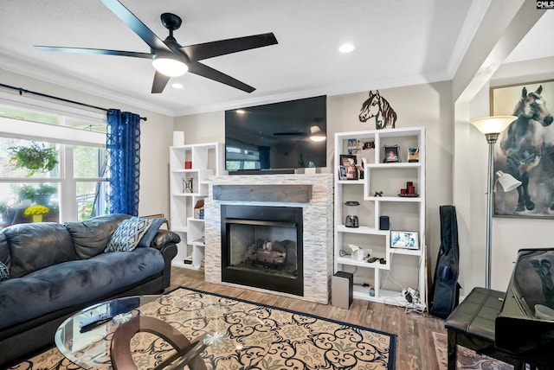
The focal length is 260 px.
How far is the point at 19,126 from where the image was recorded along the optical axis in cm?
273

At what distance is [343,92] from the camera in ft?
10.9

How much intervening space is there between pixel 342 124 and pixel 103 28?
260 cm

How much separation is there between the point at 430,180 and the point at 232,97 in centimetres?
278

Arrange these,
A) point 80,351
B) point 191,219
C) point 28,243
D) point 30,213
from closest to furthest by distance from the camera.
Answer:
point 80,351 → point 28,243 → point 30,213 → point 191,219

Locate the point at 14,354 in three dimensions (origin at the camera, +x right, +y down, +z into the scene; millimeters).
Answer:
(-1883, 1213, 1880)

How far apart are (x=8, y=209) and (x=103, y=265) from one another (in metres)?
1.28

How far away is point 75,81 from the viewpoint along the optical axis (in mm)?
3119

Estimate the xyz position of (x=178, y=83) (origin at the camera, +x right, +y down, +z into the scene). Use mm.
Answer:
(-1201, -1243, 3207)

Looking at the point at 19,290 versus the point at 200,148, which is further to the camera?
the point at 200,148

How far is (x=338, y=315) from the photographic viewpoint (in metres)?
2.62

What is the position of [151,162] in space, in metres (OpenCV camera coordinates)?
(-1.99, -0.36, 4.17)

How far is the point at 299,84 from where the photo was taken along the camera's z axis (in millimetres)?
3256

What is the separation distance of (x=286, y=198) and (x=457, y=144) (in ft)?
6.20

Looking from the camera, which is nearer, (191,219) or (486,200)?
(486,200)

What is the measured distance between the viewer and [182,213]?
438 cm

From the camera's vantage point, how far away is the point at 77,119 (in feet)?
10.8

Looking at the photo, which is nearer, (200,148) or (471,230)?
(471,230)

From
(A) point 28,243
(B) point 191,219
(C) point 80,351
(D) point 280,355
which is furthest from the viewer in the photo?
(B) point 191,219

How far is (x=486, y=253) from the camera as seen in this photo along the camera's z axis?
2.62 metres

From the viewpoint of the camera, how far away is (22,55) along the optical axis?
2520mm

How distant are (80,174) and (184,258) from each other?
193 centimetres

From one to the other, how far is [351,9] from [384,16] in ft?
0.90
